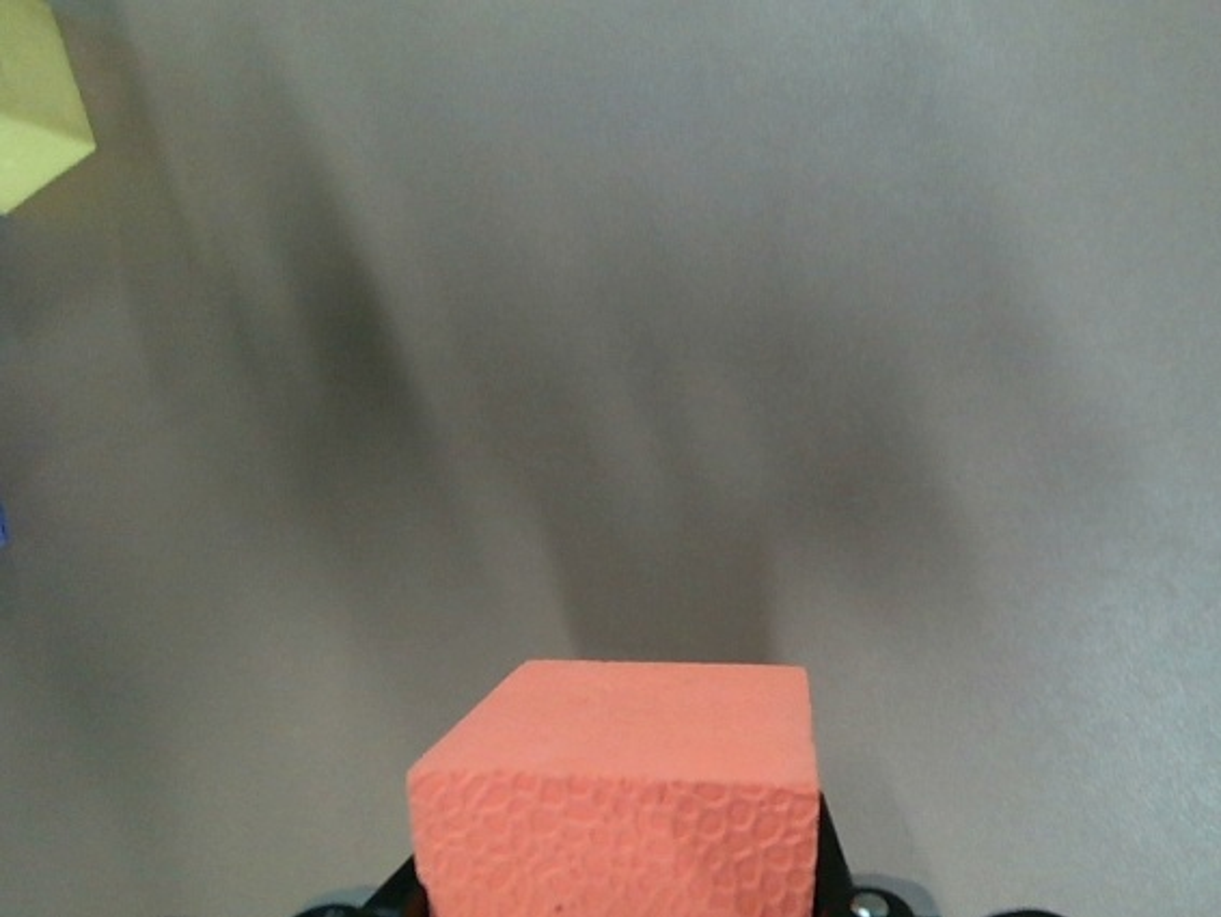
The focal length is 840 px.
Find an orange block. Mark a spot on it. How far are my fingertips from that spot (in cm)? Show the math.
Where the fingertips would meet: at (640, 825), depth ≈ 16.4 cm
Orange block: at (615, 818), depth ≈ 11.6 cm
Forward = object depth − fingertip depth = 11.6 − 16.4 = -4.8 cm
Right of the fingertips ≈ 0.0 cm
Down from the fingertips ≈ -1.8 cm
Distance = √(forward² + right² + down²) = √((-4.8)² + 0.0² + (-1.8)²) = 5.1 cm
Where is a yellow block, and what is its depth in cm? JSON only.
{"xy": [46, 130], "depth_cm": 30.3}
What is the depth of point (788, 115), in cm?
23.4
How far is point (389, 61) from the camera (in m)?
0.273
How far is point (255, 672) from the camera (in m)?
0.315
